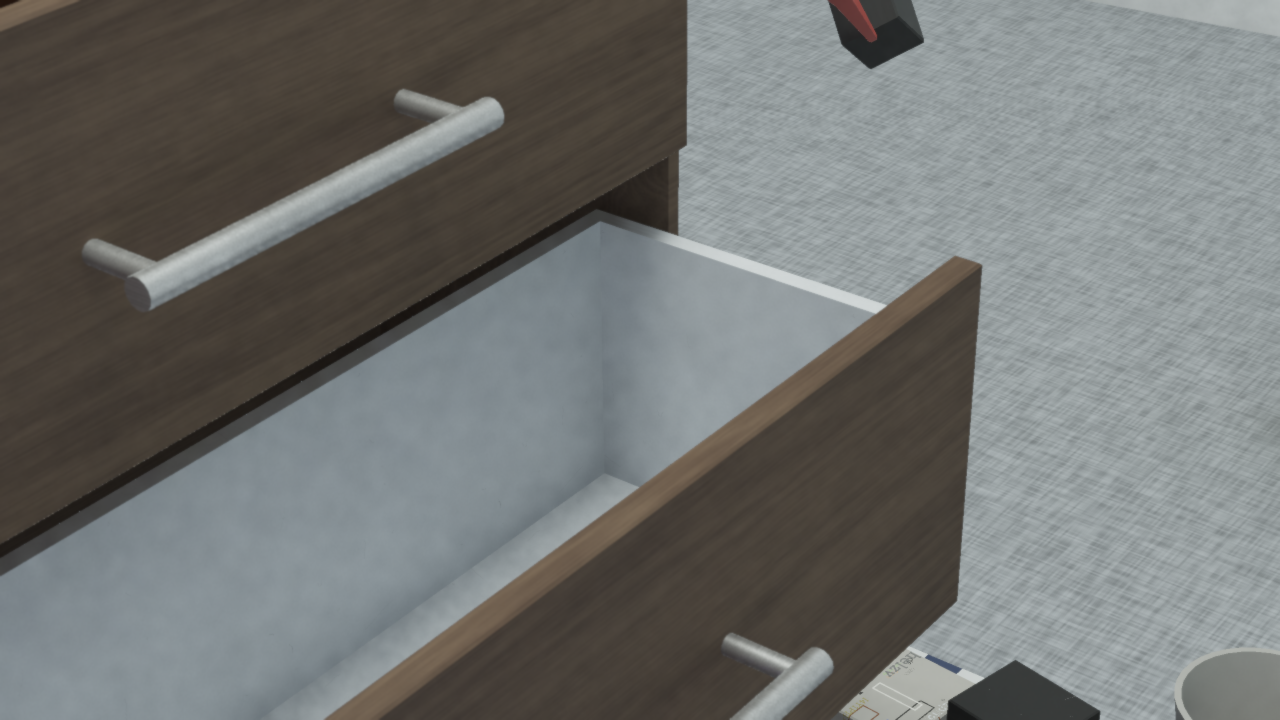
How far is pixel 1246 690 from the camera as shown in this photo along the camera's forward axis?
41.63 inches

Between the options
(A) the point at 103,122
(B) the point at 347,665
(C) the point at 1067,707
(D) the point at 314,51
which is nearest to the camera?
(A) the point at 103,122

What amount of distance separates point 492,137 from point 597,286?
0.522 ft

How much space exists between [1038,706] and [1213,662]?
0.274 feet

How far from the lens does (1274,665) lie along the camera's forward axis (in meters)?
1.050

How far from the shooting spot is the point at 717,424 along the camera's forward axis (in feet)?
3.146

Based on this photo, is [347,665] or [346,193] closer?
[346,193]

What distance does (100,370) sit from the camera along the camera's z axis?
696mm

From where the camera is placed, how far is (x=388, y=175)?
0.721 meters

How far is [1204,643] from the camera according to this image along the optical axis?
258.7cm

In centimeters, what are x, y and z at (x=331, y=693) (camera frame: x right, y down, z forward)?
(-11.6, 12.6, 88.2)

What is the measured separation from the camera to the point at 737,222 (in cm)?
349.1

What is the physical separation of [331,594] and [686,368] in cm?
17.6

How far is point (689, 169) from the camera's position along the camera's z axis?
365.1 centimetres

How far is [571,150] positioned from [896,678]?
38.1 cm

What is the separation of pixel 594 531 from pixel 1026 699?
39.4 centimetres

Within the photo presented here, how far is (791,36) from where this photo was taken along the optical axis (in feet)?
13.518

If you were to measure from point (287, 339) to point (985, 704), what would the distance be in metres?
0.416

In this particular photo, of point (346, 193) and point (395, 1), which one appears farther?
point (395, 1)

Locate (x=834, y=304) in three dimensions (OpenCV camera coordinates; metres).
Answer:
(0.074, -0.021, 0.894)

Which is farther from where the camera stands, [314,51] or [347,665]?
[347,665]

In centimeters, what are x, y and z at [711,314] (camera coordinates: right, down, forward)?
(2.9, -1.8, 93.6)

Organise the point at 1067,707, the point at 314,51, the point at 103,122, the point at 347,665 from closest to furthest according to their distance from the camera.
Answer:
the point at 103,122
the point at 314,51
the point at 347,665
the point at 1067,707
